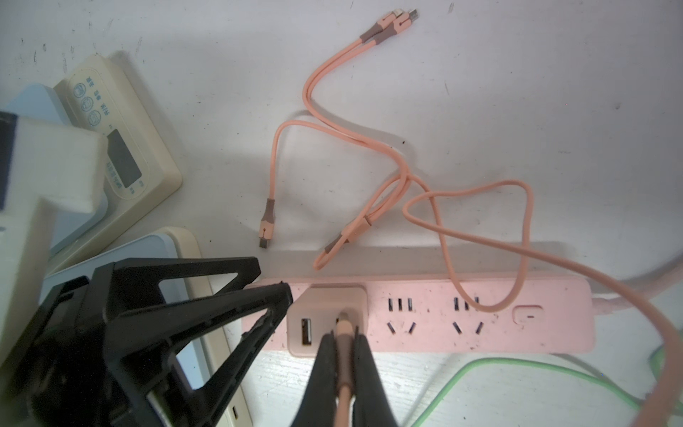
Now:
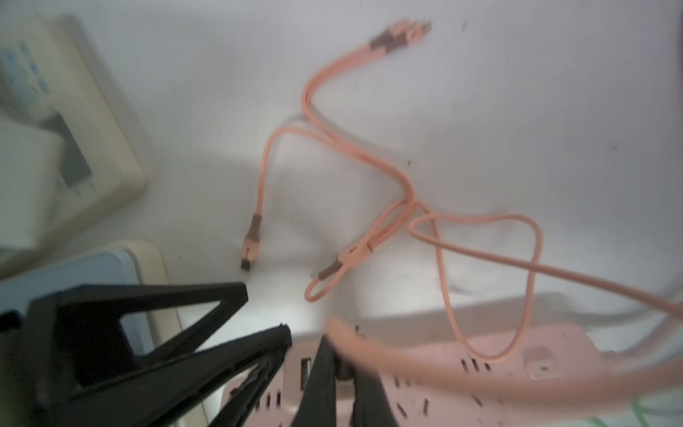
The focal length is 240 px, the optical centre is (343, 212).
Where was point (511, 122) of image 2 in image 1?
[501, 93]
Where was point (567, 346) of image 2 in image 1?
[562, 302]
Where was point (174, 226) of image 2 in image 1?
[205, 214]
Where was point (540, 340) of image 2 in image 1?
[536, 297]
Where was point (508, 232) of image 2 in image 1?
[504, 199]
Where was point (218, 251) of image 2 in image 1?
[241, 232]
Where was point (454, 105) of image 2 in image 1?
[443, 84]
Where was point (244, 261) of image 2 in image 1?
[262, 239]
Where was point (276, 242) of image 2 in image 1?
[288, 222]
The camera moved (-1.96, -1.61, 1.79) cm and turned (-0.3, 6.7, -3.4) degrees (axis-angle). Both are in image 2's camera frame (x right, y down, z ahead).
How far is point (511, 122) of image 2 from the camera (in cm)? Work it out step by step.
Same point in image 1: (501, 93)
Lens distortion: small, but non-square pixels can throw off triangulation
Depth by eye ≈ 16.9 cm
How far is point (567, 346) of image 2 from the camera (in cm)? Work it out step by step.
Same point in image 1: (562, 302)
Lens distortion: small, but non-square pixels can throw off triangulation
Depth by eye ≈ 13.7 cm
